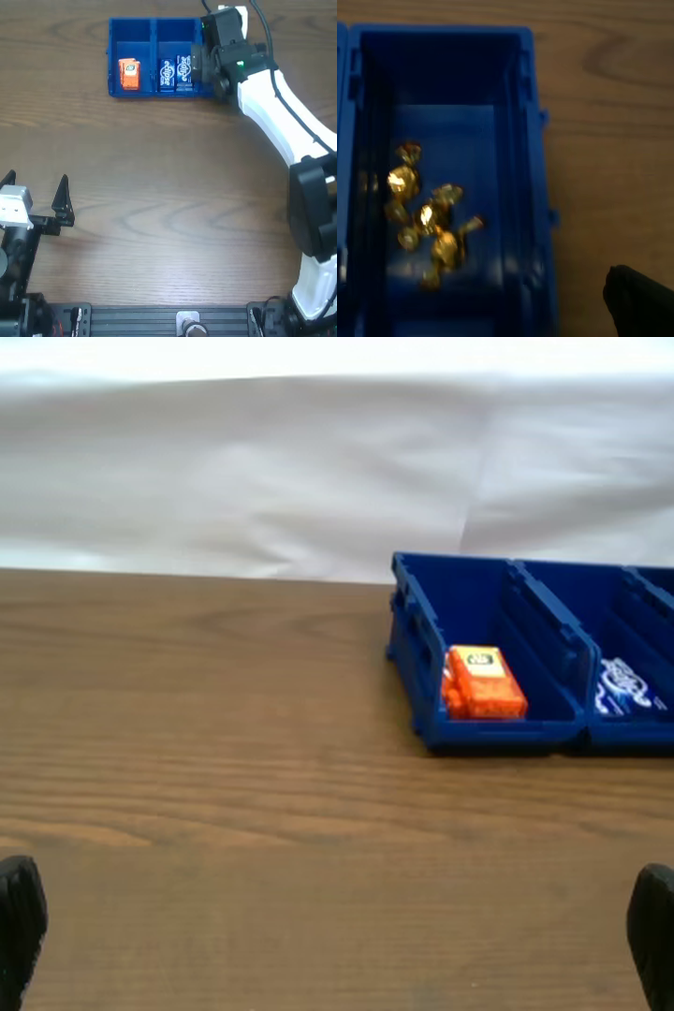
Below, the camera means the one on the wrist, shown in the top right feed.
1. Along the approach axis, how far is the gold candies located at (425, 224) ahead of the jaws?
Around 9.2 centimeters.
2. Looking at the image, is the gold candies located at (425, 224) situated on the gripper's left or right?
Left.
